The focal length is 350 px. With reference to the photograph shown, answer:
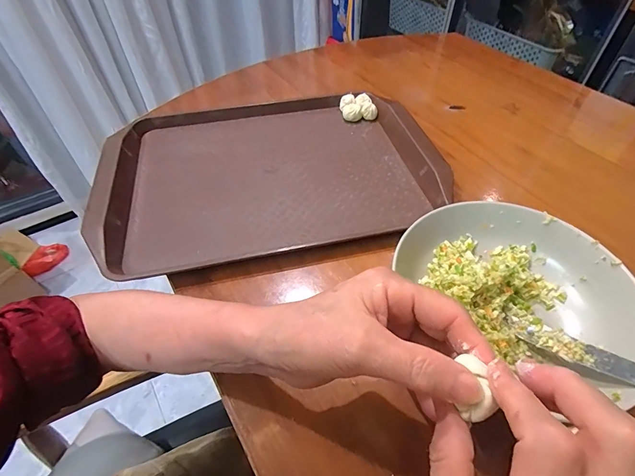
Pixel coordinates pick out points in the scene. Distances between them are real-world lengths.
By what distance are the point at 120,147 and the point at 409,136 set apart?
1.288ft

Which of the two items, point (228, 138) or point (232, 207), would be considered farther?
point (228, 138)

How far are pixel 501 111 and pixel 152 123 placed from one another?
1.808 ft

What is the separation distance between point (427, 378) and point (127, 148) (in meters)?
0.479

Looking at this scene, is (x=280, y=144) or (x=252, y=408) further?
(x=280, y=144)

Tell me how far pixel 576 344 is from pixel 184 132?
53.6 cm

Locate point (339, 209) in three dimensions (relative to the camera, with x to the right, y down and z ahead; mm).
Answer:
(26, -33, 420)

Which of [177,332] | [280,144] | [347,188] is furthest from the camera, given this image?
[280,144]

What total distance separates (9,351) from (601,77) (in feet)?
3.813

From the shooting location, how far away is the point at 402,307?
20.3 cm

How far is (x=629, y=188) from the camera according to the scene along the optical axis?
47.9 cm

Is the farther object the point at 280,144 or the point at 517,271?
the point at 280,144

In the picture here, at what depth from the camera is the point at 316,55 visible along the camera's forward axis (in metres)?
0.716

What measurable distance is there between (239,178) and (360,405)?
304mm

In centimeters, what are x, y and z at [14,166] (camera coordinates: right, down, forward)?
(-172.0, -40.5, 201.0)

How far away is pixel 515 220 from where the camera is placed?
0.352 meters

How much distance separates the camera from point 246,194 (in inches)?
17.18

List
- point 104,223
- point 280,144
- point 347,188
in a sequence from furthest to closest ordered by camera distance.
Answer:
point 280,144 > point 347,188 > point 104,223

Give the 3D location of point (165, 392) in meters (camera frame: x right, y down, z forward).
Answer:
(-0.468, 0.475, 1.087)

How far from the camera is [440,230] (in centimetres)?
35.2

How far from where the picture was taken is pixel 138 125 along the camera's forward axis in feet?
1.719

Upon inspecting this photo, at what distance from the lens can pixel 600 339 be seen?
0.287 meters

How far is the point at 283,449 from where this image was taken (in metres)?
0.265
